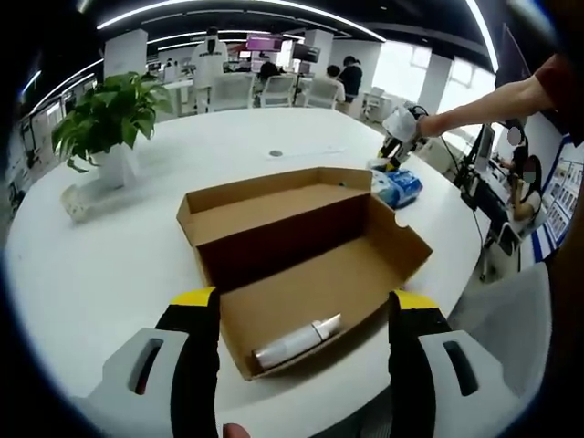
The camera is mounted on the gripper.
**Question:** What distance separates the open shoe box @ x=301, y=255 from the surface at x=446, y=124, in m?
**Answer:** 0.432 metres

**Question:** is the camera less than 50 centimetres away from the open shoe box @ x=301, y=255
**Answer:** yes

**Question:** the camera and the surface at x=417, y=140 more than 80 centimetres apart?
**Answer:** no

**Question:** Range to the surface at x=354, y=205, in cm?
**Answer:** 31.9 centimetres

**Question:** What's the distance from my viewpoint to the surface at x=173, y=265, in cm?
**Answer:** 25.5 centimetres

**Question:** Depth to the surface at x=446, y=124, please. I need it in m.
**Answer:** 0.316 metres

